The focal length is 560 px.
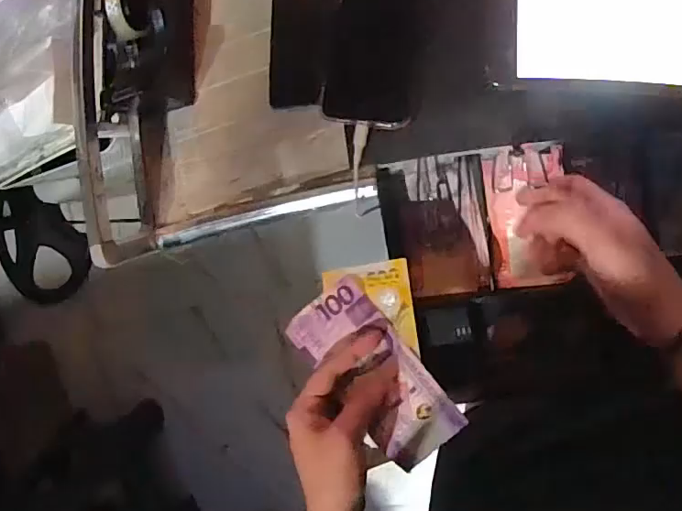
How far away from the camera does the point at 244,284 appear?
1.277 m

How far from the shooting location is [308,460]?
1.237 feet

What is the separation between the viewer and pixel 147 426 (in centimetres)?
149.0

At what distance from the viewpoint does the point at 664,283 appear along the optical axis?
0.285 m

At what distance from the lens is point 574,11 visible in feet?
1.205

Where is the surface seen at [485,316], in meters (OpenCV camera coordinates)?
(0.130, 0.055, 0.493)

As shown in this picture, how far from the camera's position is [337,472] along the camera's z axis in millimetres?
365

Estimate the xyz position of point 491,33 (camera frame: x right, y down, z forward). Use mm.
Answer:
(99, -169, 390)

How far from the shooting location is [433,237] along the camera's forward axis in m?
0.497

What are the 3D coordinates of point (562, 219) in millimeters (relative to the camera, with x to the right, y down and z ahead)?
(128, -23, 313)

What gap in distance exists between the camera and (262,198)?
564 millimetres

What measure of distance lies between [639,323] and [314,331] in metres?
0.235

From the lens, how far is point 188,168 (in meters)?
0.580
